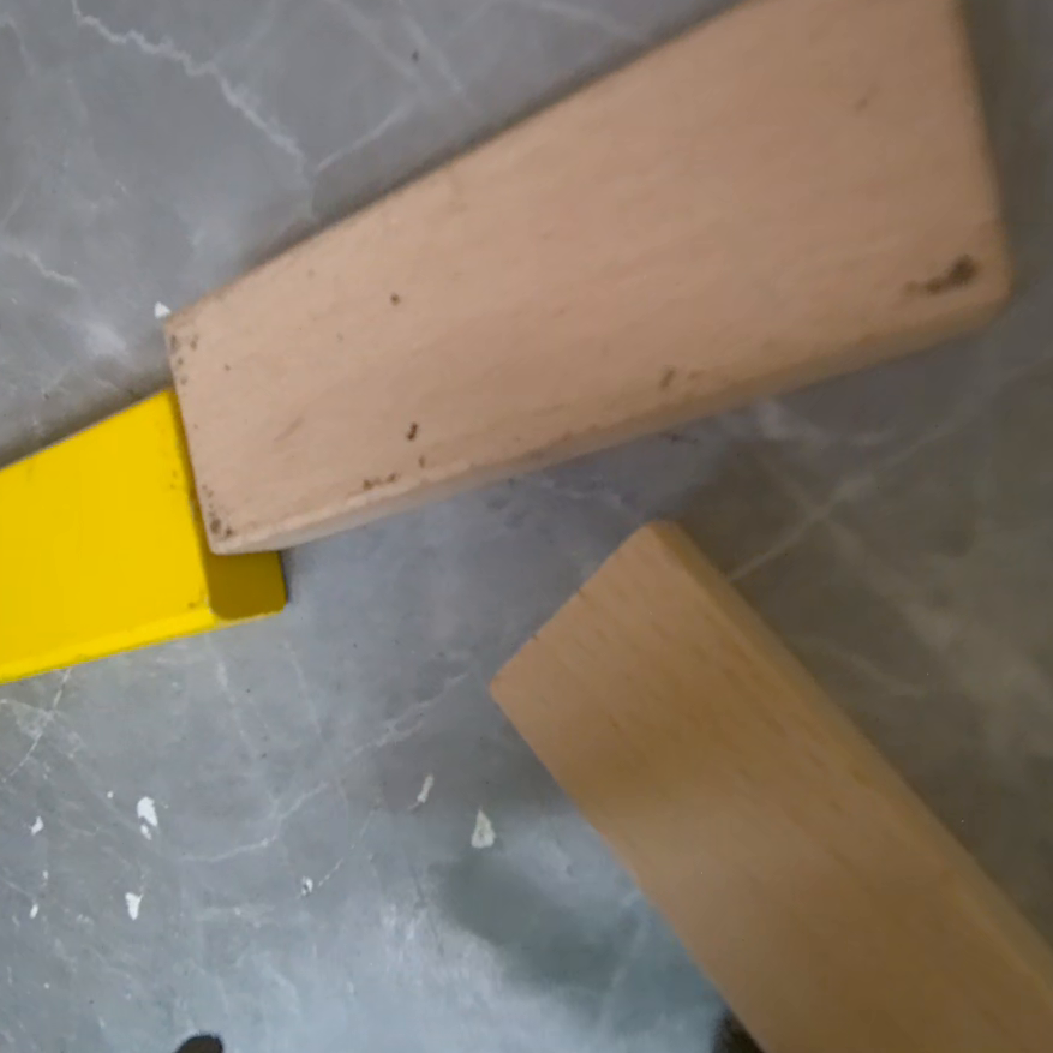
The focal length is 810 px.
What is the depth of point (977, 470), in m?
0.08
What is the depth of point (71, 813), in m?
0.15
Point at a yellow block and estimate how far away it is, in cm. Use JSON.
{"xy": [60, 563], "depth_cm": 12.2}
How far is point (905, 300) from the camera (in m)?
0.07
